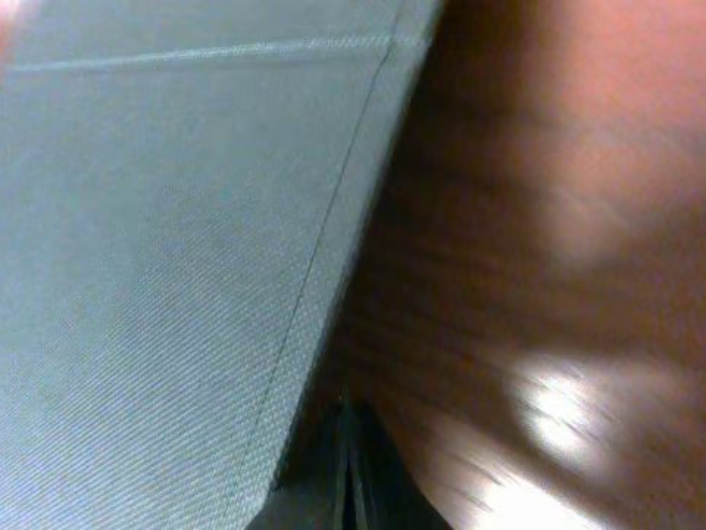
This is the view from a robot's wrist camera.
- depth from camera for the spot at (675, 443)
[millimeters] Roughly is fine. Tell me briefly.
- Around 75 mm.
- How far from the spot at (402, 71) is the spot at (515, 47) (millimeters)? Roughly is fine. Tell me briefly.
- The distance is about 22 mm.
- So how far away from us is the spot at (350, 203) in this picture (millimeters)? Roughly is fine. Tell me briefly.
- Close to 101 mm.
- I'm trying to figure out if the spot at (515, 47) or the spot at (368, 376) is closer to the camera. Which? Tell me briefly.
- The spot at (515, 47).
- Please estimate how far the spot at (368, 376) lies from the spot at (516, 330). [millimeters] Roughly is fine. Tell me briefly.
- About 38 mm apart.
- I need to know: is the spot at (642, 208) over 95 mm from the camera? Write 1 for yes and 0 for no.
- 0
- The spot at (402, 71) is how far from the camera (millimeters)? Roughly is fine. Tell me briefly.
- Its depth is about 96 mm.
